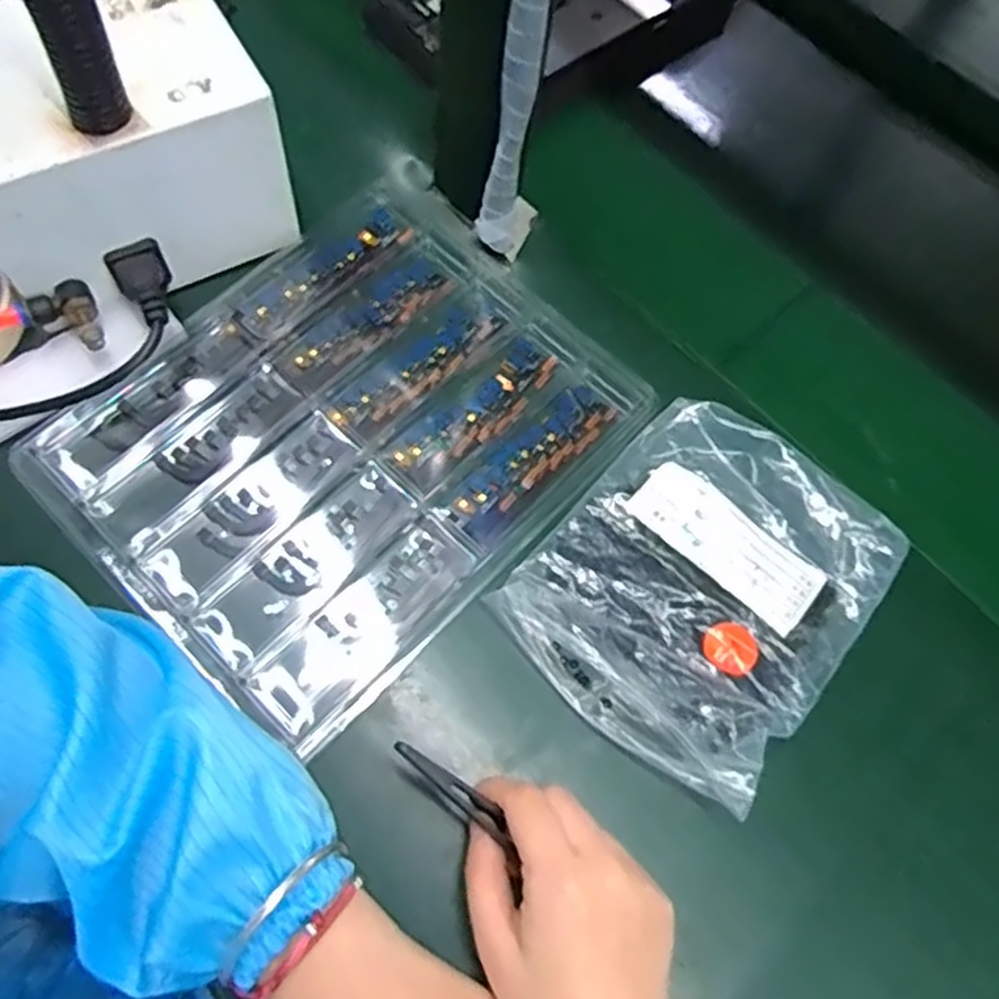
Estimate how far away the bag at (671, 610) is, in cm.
37.7
